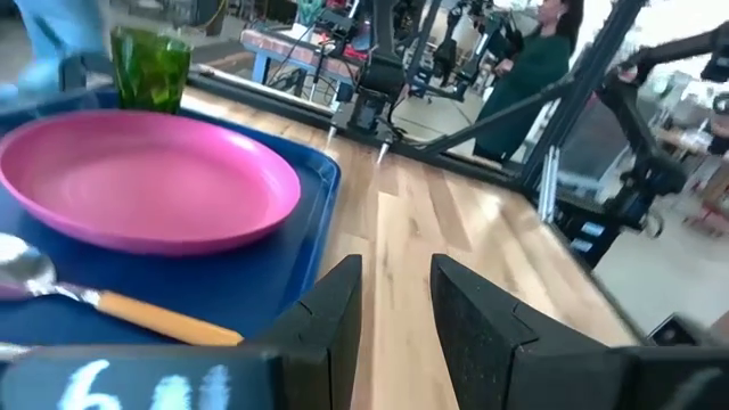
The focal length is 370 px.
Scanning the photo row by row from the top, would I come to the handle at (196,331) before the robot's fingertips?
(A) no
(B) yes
A
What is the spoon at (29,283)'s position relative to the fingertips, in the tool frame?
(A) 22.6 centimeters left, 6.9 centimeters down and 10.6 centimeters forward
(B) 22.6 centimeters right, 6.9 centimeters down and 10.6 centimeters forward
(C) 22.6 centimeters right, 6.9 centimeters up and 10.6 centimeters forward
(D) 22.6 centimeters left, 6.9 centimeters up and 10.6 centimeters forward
A
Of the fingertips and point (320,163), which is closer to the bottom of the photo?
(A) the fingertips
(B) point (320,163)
A
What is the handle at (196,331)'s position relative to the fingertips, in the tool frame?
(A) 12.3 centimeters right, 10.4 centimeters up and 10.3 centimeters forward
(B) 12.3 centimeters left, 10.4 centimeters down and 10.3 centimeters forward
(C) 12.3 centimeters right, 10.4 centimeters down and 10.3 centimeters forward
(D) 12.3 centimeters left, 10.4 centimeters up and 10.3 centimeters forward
B
